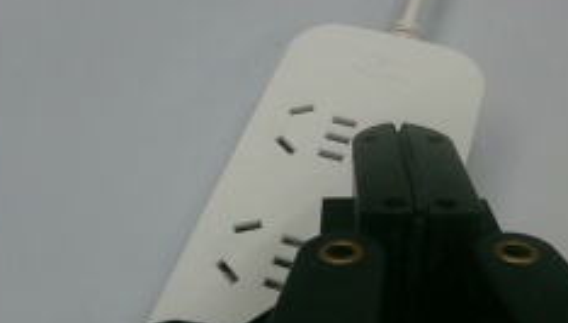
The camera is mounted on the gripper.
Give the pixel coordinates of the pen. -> Not visible
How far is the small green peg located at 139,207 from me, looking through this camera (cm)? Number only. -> Small green peg not found
